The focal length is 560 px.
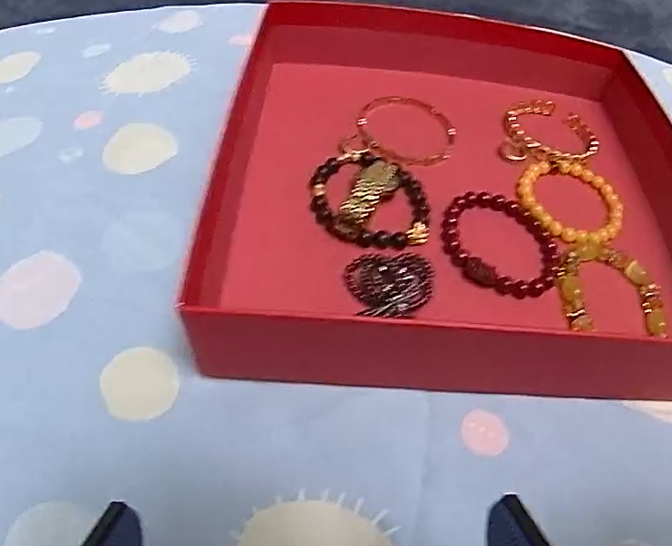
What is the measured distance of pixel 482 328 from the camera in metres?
0.176

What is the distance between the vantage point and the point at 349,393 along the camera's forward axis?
0.211 m

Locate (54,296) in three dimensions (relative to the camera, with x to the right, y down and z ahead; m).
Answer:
(-0.130, 0.008, 0.236)

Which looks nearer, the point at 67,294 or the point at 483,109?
the point at 67,294

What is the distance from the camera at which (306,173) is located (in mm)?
288

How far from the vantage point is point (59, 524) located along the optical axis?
17.1cm

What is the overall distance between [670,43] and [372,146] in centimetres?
79.7

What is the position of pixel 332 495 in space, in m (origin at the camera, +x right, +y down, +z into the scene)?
(-0.001, 0.078, 0.186)

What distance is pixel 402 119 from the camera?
1.061 ft

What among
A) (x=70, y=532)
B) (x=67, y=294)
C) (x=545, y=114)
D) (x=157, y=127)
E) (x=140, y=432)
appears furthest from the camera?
(x=545, y=114)

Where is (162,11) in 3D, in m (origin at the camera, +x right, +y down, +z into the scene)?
(-0.144, -0.231, 0.430)

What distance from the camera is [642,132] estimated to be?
0.304 m

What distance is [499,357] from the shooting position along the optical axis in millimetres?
190

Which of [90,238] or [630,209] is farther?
[630,209]

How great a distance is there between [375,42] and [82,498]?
30.9 centimetres

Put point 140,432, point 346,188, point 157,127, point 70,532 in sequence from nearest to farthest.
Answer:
point 70,532 → point 140,432 → point 346,188 → point 157,127

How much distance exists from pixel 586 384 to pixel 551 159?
0.499 feet

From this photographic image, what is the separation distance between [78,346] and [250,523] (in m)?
0.107

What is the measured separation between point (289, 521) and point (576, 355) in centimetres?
11.7

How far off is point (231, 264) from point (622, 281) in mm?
191

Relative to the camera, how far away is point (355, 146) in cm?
30.4

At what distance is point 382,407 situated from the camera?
208mm

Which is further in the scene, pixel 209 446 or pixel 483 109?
pixel 483 109
